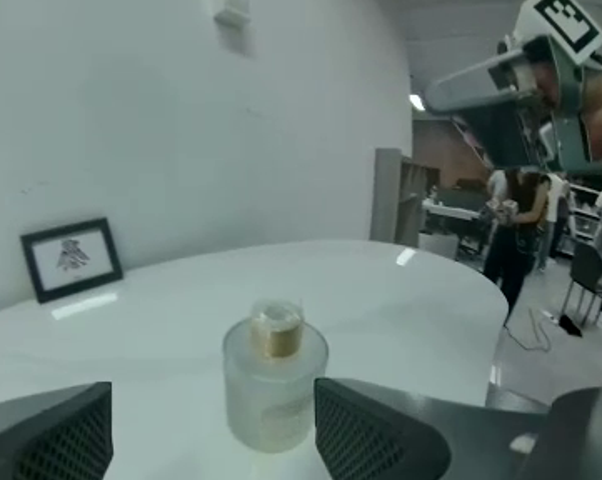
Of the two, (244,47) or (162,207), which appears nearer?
(162,207)

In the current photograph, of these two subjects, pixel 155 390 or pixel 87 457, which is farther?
pixel 155 390

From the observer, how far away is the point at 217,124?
52.7cm

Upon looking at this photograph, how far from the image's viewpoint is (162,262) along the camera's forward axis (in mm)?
457

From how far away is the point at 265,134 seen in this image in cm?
66.1

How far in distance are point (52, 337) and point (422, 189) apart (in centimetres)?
216.4

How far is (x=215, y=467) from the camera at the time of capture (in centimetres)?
12.3

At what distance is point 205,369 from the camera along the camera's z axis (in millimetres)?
210

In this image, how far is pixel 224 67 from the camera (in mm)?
519

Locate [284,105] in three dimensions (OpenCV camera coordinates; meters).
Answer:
(-0.032, -0.392, 0.709)

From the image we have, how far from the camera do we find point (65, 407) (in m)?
0.039

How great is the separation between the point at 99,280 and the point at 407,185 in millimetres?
1607

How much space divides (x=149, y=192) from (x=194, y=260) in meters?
0.164

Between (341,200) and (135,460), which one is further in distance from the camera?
(341,200)

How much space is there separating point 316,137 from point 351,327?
0.717 m

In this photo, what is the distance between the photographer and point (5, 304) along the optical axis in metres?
0.210

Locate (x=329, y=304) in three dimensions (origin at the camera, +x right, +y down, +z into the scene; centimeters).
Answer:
(4.2, 9.0, 36.1)

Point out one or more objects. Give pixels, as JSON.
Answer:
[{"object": "bottle", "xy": [272, 382]}]
